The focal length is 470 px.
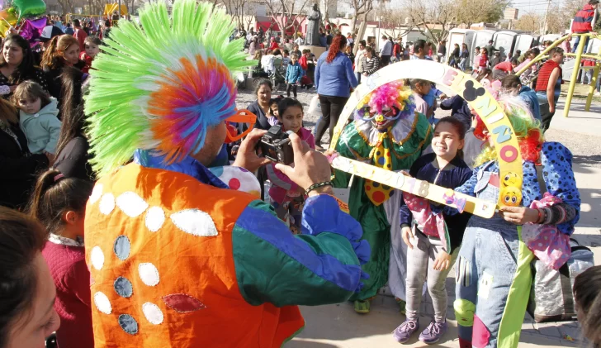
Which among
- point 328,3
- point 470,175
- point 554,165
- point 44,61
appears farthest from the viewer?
point 328,3

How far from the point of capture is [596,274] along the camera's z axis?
4.33 feet

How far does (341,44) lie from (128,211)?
6.72 meters

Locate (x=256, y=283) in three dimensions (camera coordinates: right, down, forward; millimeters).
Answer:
(-111, 273, 1175)

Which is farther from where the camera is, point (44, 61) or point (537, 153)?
point (44, 61)

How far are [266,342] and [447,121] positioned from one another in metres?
1.93

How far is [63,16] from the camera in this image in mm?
36812

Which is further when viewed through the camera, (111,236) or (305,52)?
(305,52)

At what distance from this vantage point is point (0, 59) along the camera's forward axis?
15.3 ft

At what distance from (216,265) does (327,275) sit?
0.93ft

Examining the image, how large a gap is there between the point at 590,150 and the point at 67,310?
893 centimetres

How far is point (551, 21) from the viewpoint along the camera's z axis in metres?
52.6

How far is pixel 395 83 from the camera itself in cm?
337

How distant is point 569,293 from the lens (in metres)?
2.19

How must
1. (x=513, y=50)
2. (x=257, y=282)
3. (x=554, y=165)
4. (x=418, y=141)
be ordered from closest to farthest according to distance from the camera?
(x=257, y=282) → (x=554, y=165) → (x=418, y=141) → (x=513, y=50)

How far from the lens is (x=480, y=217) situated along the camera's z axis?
246 cm

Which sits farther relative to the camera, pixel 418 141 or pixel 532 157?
pixel 418 141

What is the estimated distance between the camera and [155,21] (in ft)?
4.40

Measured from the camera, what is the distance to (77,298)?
1.89m

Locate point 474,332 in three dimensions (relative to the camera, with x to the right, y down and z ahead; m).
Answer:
(0.91, 0.83, 2.46)

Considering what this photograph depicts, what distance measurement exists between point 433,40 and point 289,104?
31.6 metres

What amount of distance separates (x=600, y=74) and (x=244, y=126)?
17103 millimetres

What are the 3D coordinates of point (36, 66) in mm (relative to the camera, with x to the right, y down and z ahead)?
(-2757, -1122, 4895)
